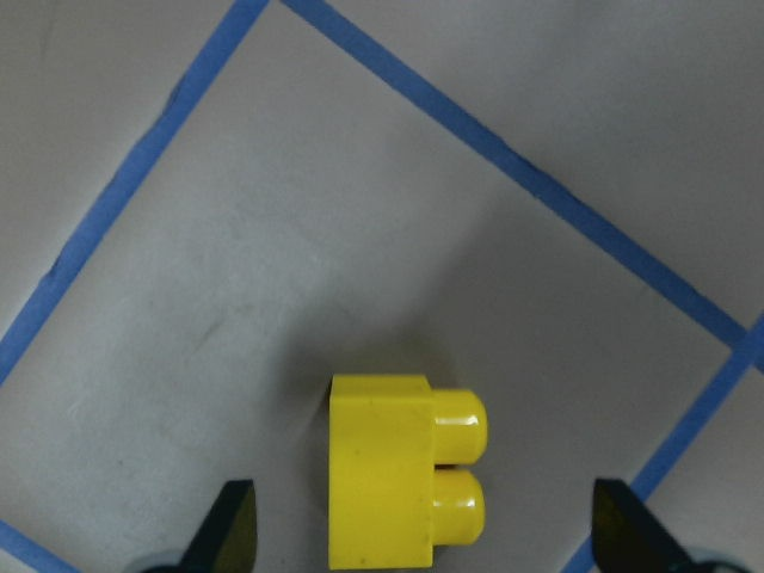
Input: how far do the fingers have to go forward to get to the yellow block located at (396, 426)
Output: The yellow block located at (396, 426) is 29 millimeters ahead.
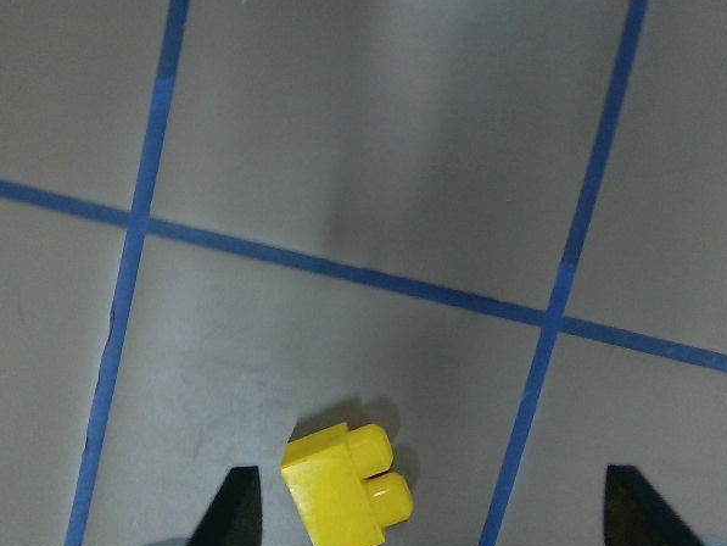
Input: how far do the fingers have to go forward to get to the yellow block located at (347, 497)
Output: The yellow block located at (347, 497) is 131 millimeters ahead.
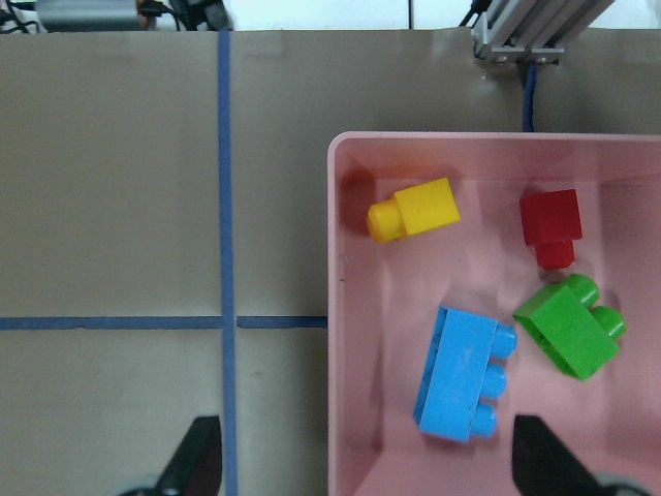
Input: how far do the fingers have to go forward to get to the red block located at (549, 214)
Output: The red block located at (549, 214) is 210 millimeters ahead.
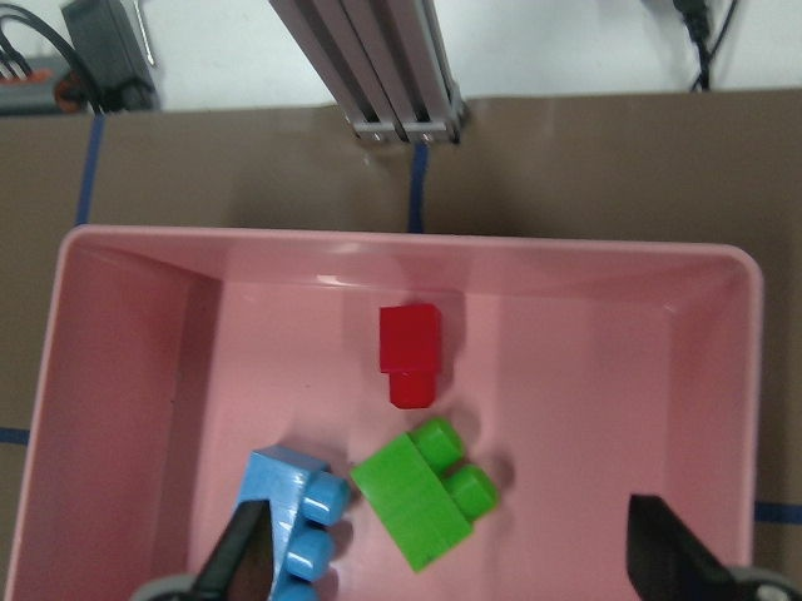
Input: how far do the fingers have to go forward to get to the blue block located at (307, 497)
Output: The blue block located at (307, 497) is 167 millimeters ahead.
